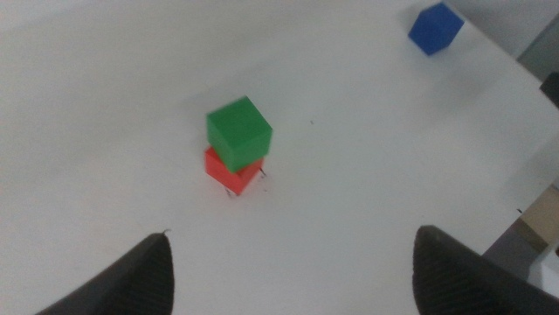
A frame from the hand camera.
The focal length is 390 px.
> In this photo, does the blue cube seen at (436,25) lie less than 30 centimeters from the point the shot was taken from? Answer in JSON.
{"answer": false}
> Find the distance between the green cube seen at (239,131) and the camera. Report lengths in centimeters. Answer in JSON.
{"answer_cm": 40.7}
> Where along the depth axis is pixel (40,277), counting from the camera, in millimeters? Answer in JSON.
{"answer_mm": 408}
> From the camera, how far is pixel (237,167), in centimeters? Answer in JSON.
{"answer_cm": 43.3}
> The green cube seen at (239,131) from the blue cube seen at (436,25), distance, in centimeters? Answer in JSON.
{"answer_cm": 37.9}
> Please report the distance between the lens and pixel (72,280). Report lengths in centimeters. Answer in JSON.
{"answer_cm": 41.1}
